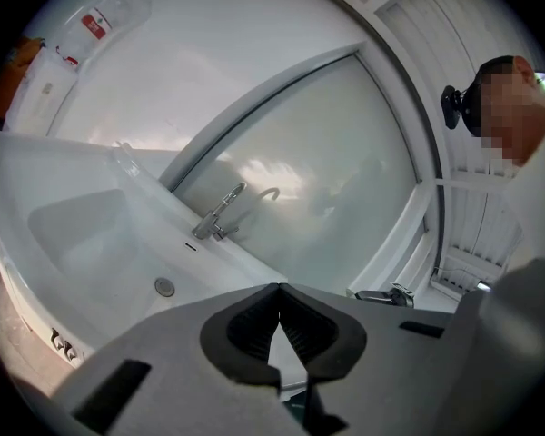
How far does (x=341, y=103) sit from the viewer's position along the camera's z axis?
70.6 centimetres

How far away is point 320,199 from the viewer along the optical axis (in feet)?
2.670

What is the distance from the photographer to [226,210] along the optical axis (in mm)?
677

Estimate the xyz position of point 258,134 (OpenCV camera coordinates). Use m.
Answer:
(-0.074, -0.425, 0.637)

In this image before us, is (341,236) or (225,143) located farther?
(341,236)

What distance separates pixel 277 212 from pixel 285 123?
1.610 feet

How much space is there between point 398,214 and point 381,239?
35.3 centimetres

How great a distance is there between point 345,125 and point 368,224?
794 millimetres

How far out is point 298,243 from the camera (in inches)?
33.09

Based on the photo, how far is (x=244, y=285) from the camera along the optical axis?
51.3cm

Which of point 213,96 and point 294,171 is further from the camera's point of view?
point 294,171

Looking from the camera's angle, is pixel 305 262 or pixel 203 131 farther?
pixel 305 262

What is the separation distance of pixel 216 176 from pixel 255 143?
0.255 m

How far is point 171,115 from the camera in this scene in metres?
0.390

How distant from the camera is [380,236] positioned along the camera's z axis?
110.3cm

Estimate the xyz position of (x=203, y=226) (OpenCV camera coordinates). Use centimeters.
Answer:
(-24.4, 3.1, 46.2)

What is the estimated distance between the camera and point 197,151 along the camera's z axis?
0.554 m
